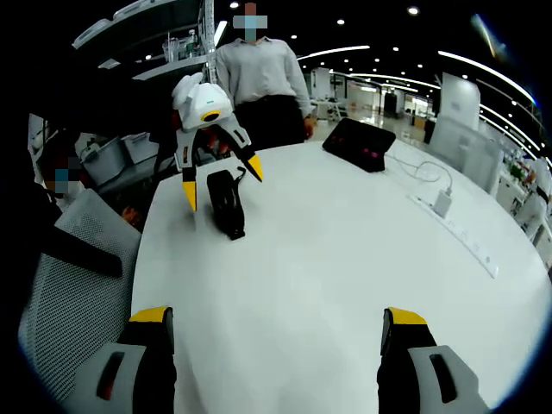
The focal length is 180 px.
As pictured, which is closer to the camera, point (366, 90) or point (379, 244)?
point (379, 244)

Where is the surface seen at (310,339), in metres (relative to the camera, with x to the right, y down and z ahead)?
(0.034, 0.126, 0.161)

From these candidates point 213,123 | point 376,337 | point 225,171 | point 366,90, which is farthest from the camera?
point 366,90

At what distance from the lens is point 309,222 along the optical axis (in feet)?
1.002

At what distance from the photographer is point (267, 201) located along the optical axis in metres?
0.364

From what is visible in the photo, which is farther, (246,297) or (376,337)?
(246,297)

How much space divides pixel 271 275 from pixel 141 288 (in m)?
0.212

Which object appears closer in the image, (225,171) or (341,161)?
(225,171)

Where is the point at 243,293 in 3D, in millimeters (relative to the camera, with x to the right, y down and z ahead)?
(-43, 93, 212)

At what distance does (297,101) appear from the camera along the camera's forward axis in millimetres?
803

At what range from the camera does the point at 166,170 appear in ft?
3.028

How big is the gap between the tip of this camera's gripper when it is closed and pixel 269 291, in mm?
92

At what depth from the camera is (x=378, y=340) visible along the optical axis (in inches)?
5.71

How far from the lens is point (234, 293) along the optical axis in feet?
0.696

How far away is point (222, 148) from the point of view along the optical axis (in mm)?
290

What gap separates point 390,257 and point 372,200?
147 mm

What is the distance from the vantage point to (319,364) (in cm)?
13.6

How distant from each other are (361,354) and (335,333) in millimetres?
41

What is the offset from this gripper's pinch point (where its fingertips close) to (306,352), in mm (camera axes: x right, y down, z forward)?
(25, 74, 24)

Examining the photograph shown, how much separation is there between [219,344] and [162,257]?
0.185 meters

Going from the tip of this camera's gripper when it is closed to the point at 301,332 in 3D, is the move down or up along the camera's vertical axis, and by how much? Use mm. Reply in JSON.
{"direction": "down", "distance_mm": 60}

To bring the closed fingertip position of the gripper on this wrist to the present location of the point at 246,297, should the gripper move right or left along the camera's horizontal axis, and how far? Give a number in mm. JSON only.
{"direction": "left", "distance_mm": 43}

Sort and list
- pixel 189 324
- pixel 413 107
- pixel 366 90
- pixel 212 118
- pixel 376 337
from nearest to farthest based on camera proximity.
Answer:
1. pixel 376 337
2. pixel 189 324
3. pixel 212 118
4. pixel 413 107
5. pixel 366 90

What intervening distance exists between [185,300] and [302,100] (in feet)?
3.178

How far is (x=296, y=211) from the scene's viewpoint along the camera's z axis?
32.9 centimetres

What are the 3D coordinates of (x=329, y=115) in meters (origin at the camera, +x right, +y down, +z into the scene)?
(1.367, -2.822, 4.224)
